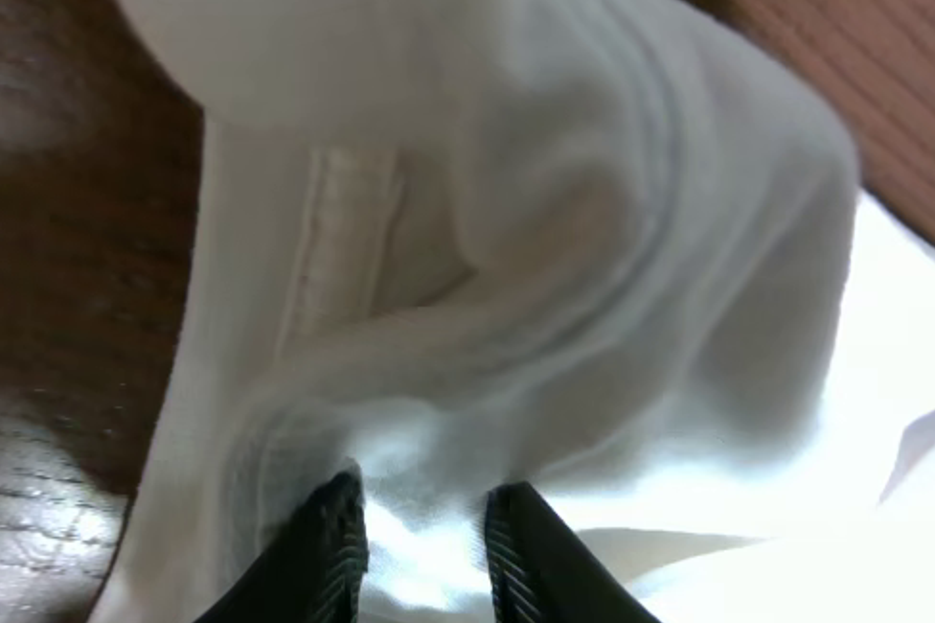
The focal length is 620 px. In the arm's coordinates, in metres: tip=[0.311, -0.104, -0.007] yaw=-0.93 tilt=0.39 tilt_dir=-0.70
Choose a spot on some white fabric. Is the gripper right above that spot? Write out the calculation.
White fabric: at (533, 227)
Spot straight below the gripper: (414, 505)
Offset right in the image ≈ 0.016 m
Offset up in the image ≈ 0.043 m
Image right, in the arm's axes = (cos(yaw), sin(yaw)) = (cos(-0.93), sin(-0.93)) = (0.598, -0.802)
Image up, in the arm's axes = (-sin(yaw), cos(yaw)) = (0.802, 0.598)
Move = offset right × image right + offset up × image up = 0.016 × (0.598, -0.802) + 0.043 × (0.802, 0.598) = (0.044, 0.013) m
Target = tip + move = (0.311, -0.104) + (0.044, 0.013) = (0.355, -0.091) m
Distance to move = √(0.044² + 0.013²) = 0.046 m
Lined up (within 0.02 m)? 0.046 ≥ 0.02, so no
